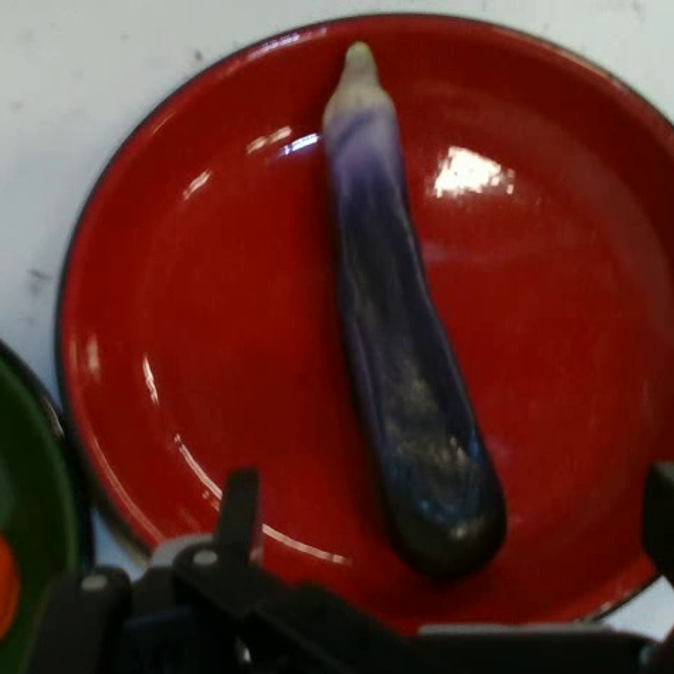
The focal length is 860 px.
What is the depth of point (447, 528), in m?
0.272
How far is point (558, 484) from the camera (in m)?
0.306
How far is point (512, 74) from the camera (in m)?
0.339
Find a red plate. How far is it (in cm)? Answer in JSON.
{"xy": [192, 355], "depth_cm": 33.0}
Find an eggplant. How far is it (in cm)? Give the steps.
Pixel: (403, 355)
Opposite edges: (330, 99), (464, 575)
Apparent size = √((464 − 330)² + (575 − 99)²) = 495 px
True size ≈ 18.1 cm
Depth = focal length × true size / apparent size = 860 × 18.1 / 495 = 31.4 cm
